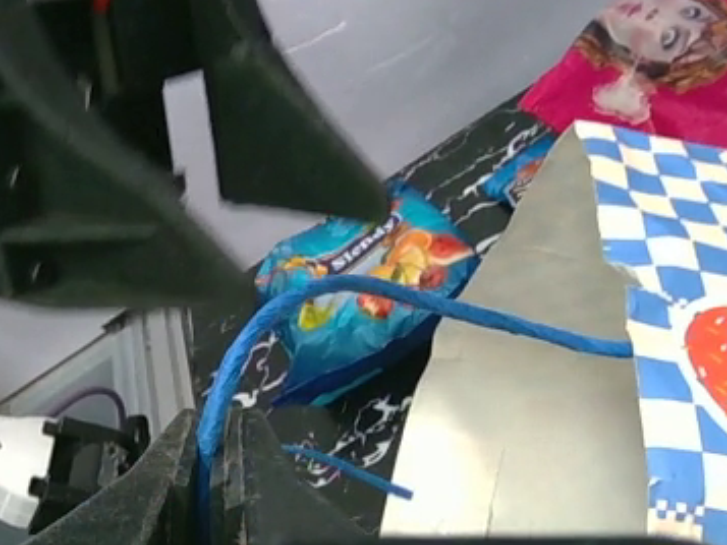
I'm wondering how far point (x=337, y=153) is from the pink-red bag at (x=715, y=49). About 351 mm.
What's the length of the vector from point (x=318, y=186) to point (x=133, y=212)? About 90 mm.
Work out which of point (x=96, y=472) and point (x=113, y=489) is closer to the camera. Point (x=113, y=489).
